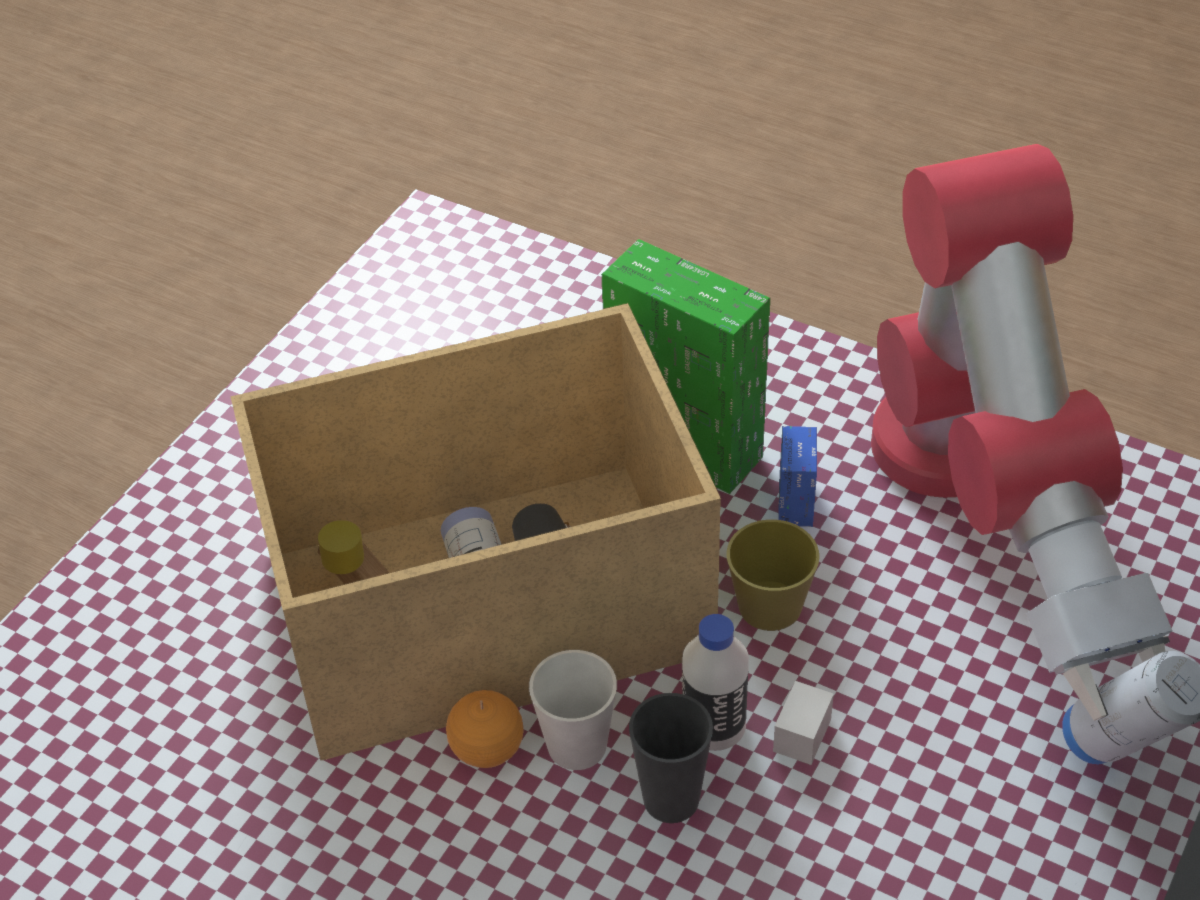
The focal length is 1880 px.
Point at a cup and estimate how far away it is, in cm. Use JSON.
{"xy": [574, 697], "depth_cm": 169.6}
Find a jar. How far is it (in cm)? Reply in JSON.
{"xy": [1137, 709], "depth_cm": 154.2}
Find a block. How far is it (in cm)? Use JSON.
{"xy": [803, 722], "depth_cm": 166.4}
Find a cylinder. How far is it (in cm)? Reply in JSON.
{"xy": [341, 547], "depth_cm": 173.7}
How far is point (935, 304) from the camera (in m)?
1.744
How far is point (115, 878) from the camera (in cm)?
162.4
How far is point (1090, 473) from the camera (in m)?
1.622
